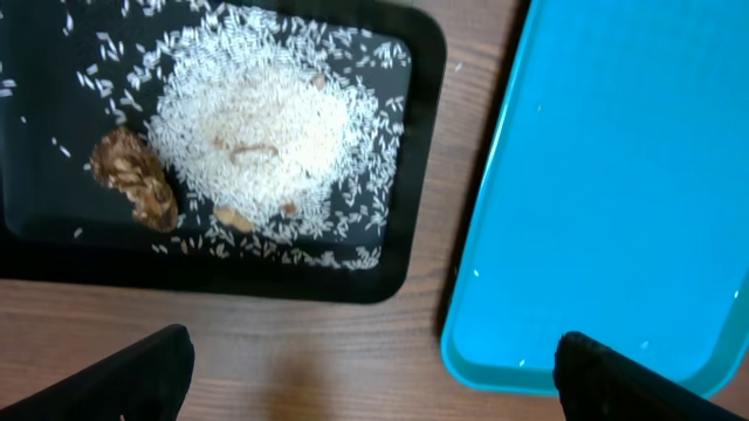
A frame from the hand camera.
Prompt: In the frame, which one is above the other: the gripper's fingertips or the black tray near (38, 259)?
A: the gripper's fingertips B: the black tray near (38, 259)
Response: B

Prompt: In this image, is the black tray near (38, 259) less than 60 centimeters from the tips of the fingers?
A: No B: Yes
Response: B

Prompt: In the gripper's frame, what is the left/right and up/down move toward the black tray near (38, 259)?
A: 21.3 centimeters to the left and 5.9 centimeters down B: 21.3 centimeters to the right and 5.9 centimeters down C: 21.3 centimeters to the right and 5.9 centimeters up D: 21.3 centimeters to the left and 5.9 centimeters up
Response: A

